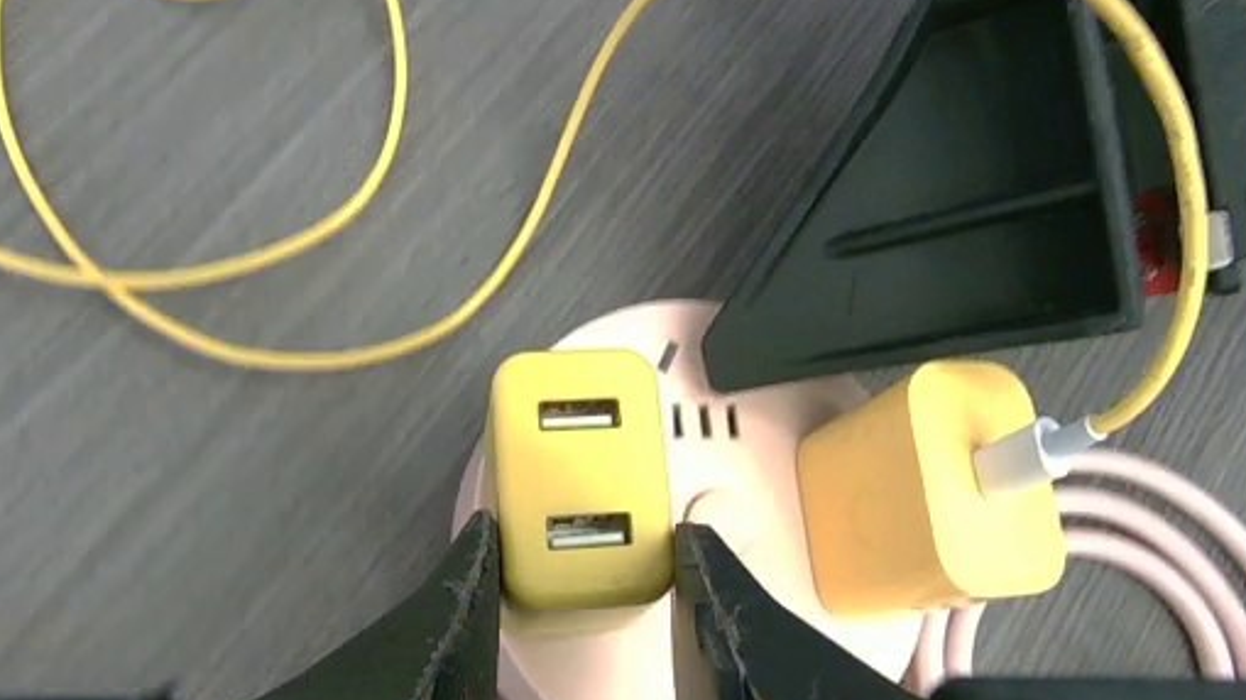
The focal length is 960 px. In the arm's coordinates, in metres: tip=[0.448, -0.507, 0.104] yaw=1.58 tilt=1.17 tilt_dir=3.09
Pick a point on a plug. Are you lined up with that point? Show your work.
Plug: pixel (581, 468)
Going straight down, the gripper lands at: (597, 536)
Gap right in the picture ≈ -0.004 m
Gap up in the picture ≈ 0.007 m
Picture right, in the arm's axes = (cos(yaw), sin(yaw)) = (cos(1.58), sin(1.58)) = (-0.009, 1.000)
Picture up, in the arm's axes = (-sin(yaw), cos(yaw)) = (-1.000, -0.009)
Move = gap right × picture right + gap up × picture up = -0.004 × (-0.009, 1.000) + 0.007 × (-1.000, -0.009) = (-0.007, -0.004) m
Goal = tip + move = (0.448, -0.507) + (-0.007, -0.004) = (0.441, -0.511) m
Distance to move = √((-0.007)² + (-0.004)²) = 0.008 m
Lined up (within 0.02 m)? 0.008 < 0.02, so yes
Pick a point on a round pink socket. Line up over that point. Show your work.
Round pink socket: pixel (581, 684)
Going straight down, the gripper lands at: (597, 536)
Gap right in the picture ≈ 0.002 m
Gap up in the picture ≈ -0.021 m
Picture right, in the arm's axes = (cos(yaw), sin(yaw)) = (cos(1.58), sin(1.58)) = (-0.009, 1.000)
Picture up, in the arm's axes = (-sin(yaw), cos(yaw)) = (-1.000, -0.009)
Move = gap right × picture right + gap up × picture up = 0.002 × (-0.009, 1.000) + (-0.021) × (-1.000, -0.009) = (0.021, 0.002) m
Goal = tip + move = (0.448, -0.507) + (0.021, 0.002) = (0.469, -0.505) m
Distance to move = √(0.021² + 0.002²) = 0.021 m
Lined up already (within 0.02 m)? 0.021 ≥ 0.02, so no
